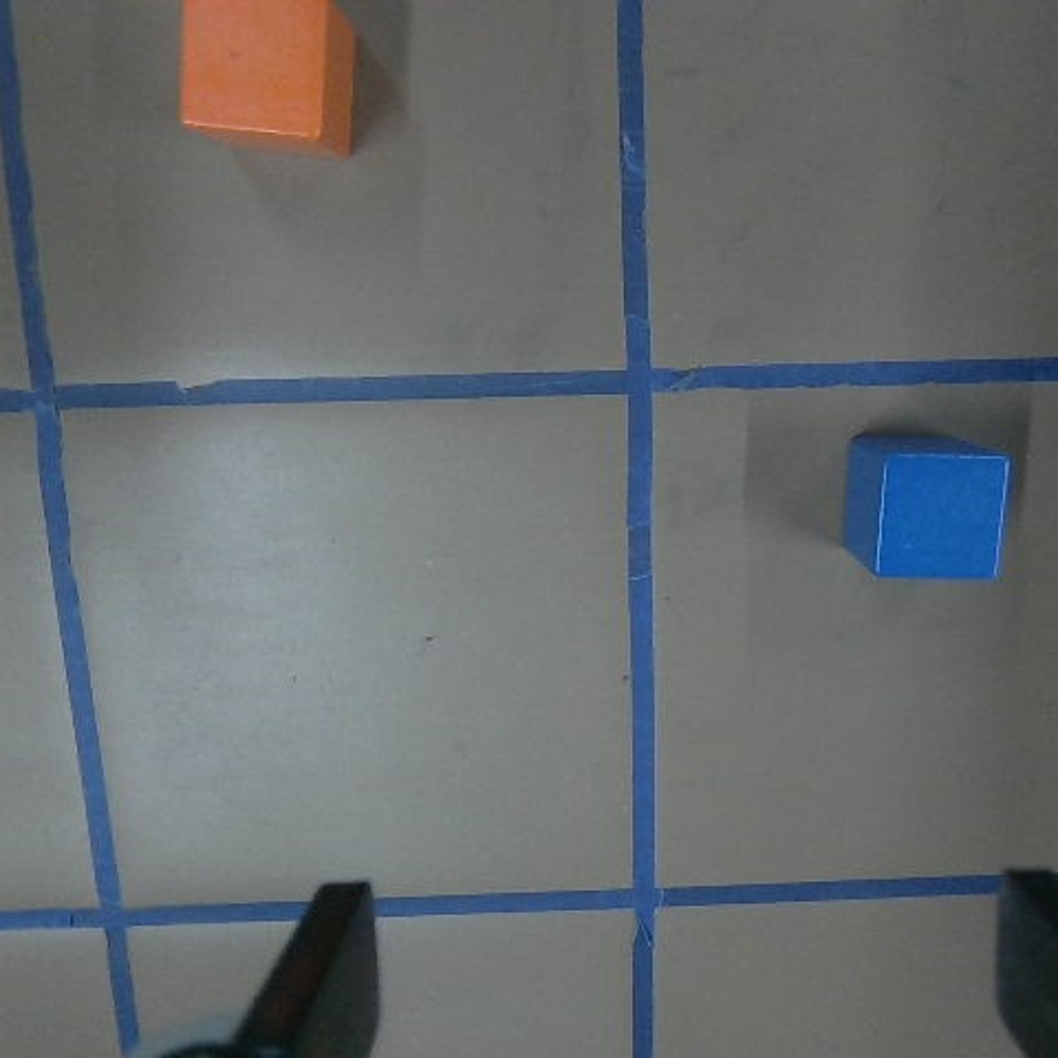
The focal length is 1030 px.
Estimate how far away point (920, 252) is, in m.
0.419
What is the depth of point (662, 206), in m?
0.412
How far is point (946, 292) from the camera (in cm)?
42.3
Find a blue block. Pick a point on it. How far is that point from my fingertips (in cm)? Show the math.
Where the fingertips would meet: at (679, 898), depth ≈ 16.0 cm
Blue block: at (924, 497), depth ≈ 38.9 cm
Ahead = object depth − fingertip depth = 38.9 − 16.0 = 22.9 cm
Right of the fingertips ≈ 11.0 cm
Down from the fingertips ≈ -7.0 cm
Straight-line distance = √(ahead² + right² + down²) = √(22.9² + 11.0² + (-7.0)²) = 26.4 cm
